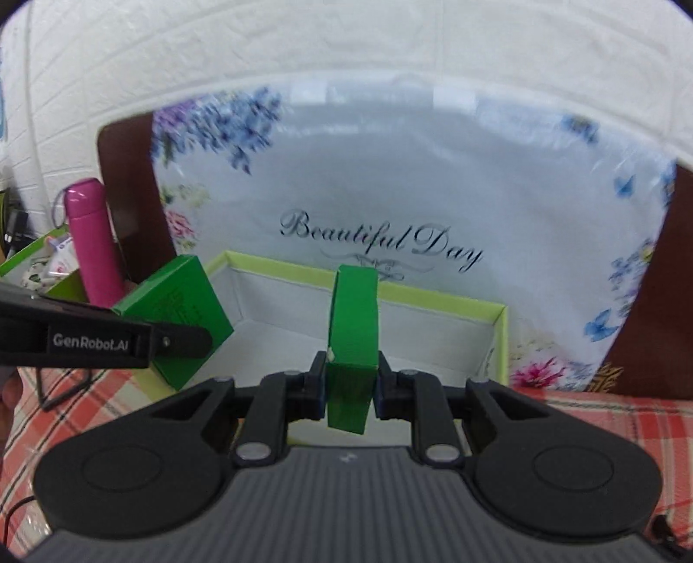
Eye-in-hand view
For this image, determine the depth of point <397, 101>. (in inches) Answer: 7.7 inches
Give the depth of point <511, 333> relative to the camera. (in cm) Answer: 25.8 centimeters
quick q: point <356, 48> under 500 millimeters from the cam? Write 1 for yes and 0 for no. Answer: 1
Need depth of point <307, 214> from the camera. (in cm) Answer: 26.8 centimeters
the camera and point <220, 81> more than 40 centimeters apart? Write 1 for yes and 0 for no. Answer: 0
